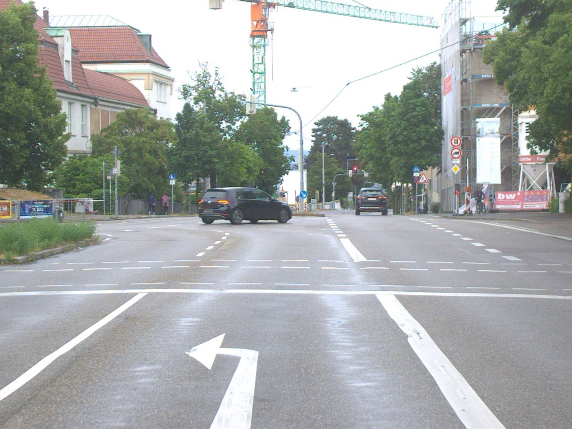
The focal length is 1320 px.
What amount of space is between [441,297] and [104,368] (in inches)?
307

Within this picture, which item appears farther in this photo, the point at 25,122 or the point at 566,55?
the point at 25,122

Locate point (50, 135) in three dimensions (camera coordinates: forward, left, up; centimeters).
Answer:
(7668, 1375, 460)

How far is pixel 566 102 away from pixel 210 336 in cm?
4322

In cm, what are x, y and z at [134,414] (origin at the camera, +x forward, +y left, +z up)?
(872, 100, -131)

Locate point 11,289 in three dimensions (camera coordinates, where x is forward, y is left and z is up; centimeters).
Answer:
(1890, 395, -107)

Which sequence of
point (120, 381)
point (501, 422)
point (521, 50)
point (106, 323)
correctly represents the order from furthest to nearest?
point (521, 50)
point (106, 323)
point (120, 381)
point (501, 422)

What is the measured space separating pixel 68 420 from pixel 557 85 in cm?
4895

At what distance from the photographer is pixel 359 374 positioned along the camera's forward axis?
35.5ft

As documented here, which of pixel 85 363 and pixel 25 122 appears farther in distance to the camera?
pixel 25 122

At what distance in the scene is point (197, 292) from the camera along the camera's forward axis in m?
18.0

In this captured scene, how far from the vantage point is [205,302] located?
55.4ft

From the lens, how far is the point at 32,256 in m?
26.4

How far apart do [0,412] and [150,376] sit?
6.54 ft

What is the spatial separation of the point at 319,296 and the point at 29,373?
297 inches

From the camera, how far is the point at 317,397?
948cm

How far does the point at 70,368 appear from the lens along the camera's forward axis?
1070cm

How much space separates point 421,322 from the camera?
563 inches

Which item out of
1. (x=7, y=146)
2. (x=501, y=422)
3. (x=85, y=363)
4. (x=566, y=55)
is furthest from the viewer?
(x=7, y=146)

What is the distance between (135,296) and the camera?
17.3m

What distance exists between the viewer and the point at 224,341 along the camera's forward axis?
1262 centimetres

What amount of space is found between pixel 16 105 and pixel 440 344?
63.8 metres

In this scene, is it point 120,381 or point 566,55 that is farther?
point 566,55
